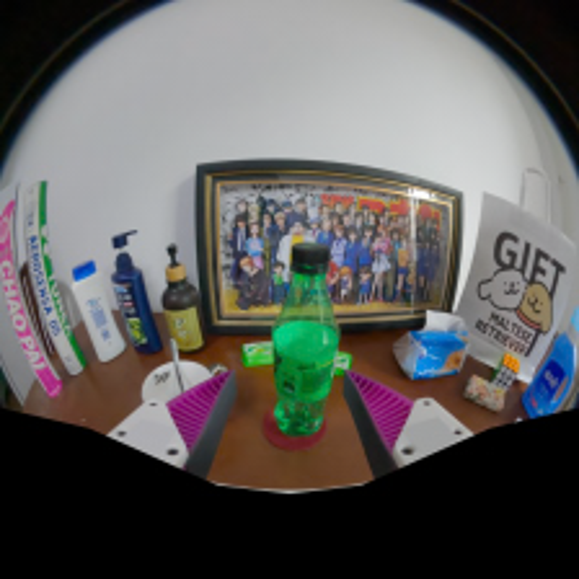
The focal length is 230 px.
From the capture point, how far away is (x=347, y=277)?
458mm

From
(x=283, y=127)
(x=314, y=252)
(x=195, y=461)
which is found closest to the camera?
(x=195, y=461)

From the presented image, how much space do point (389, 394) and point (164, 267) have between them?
54.1 centimetres

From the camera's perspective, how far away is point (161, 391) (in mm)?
236

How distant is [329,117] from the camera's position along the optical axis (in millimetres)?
384

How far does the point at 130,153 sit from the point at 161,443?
0.603 m

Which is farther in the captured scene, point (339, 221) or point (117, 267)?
point (339, 221)

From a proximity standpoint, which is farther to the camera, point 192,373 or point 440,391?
point 440,391

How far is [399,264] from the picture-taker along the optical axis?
46.0 cm

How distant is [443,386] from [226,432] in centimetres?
38.0

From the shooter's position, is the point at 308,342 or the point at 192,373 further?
the point at 192,373

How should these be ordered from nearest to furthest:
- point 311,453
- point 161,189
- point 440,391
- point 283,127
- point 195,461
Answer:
point 195,461
point 311,453
point 440,391
point 283,127
point 161,189

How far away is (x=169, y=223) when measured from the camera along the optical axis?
45.4 cm

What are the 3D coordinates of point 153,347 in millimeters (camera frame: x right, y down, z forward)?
(-275, 119, 386)

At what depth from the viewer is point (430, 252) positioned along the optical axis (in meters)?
0.457

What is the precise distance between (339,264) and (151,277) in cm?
45.8

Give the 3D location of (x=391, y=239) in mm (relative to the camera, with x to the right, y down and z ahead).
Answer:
(218, -106, 444)

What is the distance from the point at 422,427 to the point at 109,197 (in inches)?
27.09

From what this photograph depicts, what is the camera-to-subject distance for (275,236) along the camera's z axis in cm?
42.9

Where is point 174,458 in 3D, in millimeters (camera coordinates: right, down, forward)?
(-42, 62, 55)

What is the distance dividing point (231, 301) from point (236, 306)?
0.015 meters

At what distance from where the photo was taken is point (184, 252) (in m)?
0.484

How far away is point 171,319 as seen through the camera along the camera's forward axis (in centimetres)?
36.2
